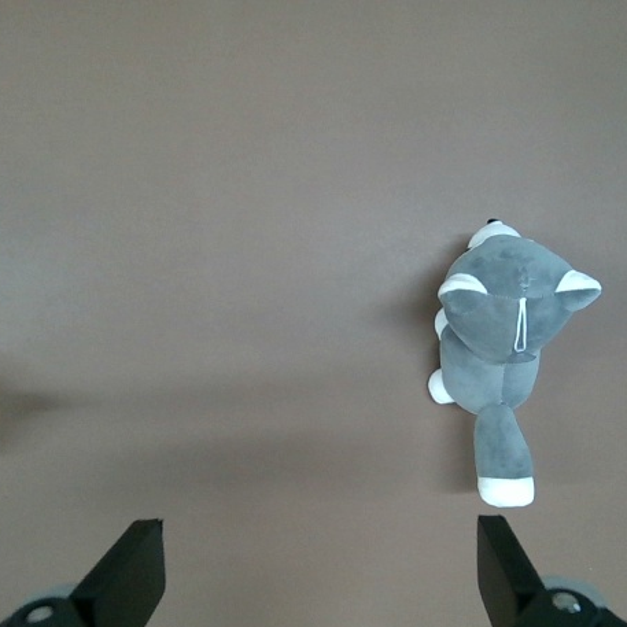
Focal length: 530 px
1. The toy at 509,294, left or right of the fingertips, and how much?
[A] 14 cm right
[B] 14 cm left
[A]
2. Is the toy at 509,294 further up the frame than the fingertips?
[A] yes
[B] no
[A]
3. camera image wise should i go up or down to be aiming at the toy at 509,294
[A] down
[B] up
[B]
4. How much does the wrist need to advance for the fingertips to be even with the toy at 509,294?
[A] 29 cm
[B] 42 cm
[A]
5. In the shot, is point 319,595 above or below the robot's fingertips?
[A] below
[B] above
[A]
